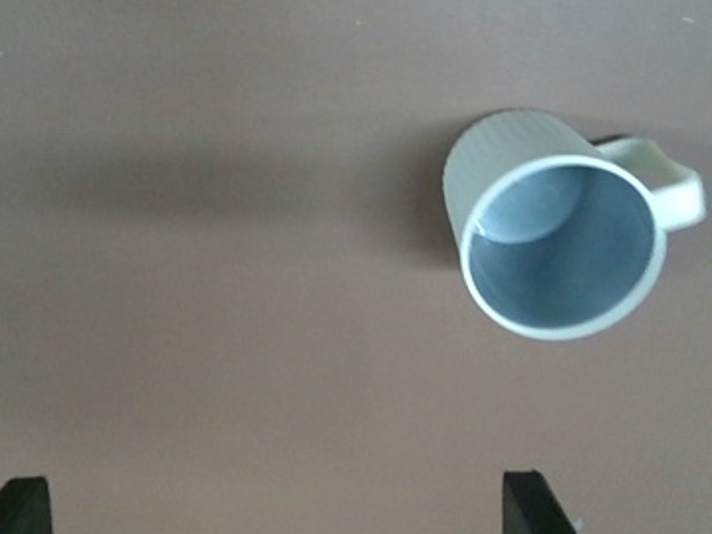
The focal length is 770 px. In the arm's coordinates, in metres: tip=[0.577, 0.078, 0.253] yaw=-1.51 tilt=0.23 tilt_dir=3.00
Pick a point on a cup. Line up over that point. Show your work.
Cup: at (566, 221)
Spot straight below the gripper: (326, 156)
Error right in the picture ≈ 0.127 m
Error up in the picture ≈ -0.034 m
Picture right, in the arm's axes = (cos(yaw), sin(yaw)) = (cos(-1.51), sin(-1.51)) = (0.061, -0.998)
Picture up, in the arm's axes = (-sin(yaw), cos(yaw)) = (0.998, 0.061)
Move = error right · picture right + error up · picture up = 0.127 · (0.061, -0.998) + (-0.034) · (0.998, 0.061) = (-0.026, -0.129) m
Target = tip + move = (0.577, 0.078) + (-0.026, -0.129) = (0.551, -0.051) m
Length of the move = √((-0.026)² + (-0.129)²) = 0.132 m
Lined up before moving (within 0.02 m)? 0.132 ≥ 0.02, so no
